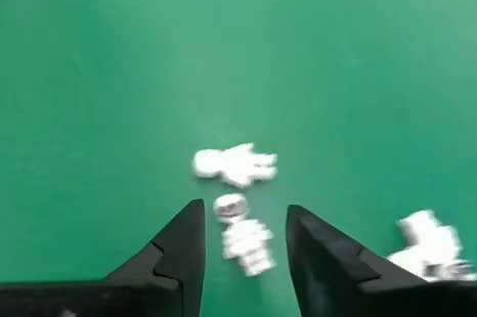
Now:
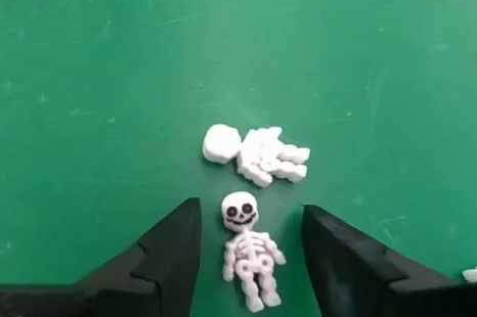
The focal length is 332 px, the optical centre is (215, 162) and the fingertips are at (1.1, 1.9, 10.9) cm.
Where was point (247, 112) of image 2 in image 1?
[224, 137]
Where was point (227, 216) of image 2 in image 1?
[219, 213]
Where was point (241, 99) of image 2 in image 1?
[217, 128]
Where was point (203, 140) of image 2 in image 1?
[192, 162]
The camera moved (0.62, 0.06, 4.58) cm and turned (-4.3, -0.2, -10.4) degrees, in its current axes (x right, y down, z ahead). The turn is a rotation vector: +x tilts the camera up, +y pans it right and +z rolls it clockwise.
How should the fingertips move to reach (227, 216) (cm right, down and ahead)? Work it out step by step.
Same point in image 1: (219, 213)
Lens distortion: too large to triangulate
Depth ≈ 10.6 cm
Right of the camera = (x − centre x) × depth ÷ focal length = (227 − 215) × 10.6 ÷ 332 = 0.4 cm
Down from the camera = (y − centre y) × depth ÷ focal length = (216 − 162) × 10.6 ÷ 332 = 1.7 cm
From the fingertips = (right, down, depth) − fingertips = (0.4, 1.7, 10.6) − (1.1, 1.9, 10.9) = (-0.7, -0.2, -0.3) cm
Between the fingers? yes
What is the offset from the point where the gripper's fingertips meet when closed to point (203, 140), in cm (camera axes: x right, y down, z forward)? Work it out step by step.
Same point in image 1: (192, 162)
Lens distortion: small
Corrected for the turn = (192, 162) rotated by (4.3, 0.2, 10.4) degrees = (196, 133)
Parallax in x = 196 − 203 = -7 px, too small to triangulate
Depth ≈ 11.6 cm
Right of the camera = (x − centre x) × depth ÷ focal length = (203 − 215) × 11.6 ÷ 332 = -0.4 cm
Down from the camera = (y − centre y) × depth ÷ focal length = (140 − 162) × 11.6 ÷ 332 = -0.8 cm
From the fingertips = (right, down, depth) − fingertips = (-0.4, -0.8, 11.6) − (1.1, 1.9, 10.9) = (-1.5, -2.7, 0.7) cm
Between the fingers? no
